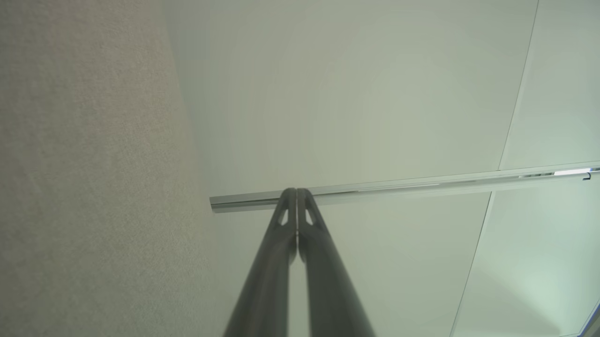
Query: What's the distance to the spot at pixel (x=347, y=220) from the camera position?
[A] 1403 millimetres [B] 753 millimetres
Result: B
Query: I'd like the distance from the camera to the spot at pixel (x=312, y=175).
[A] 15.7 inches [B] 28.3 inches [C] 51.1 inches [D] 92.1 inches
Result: B
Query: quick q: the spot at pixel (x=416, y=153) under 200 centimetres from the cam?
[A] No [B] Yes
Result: B
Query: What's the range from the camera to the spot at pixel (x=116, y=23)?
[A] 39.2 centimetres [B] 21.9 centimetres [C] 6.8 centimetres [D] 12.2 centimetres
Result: B
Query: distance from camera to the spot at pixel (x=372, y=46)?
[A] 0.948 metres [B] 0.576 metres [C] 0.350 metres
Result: B
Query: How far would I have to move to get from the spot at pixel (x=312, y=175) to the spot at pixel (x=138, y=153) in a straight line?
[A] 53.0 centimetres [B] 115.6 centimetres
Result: A
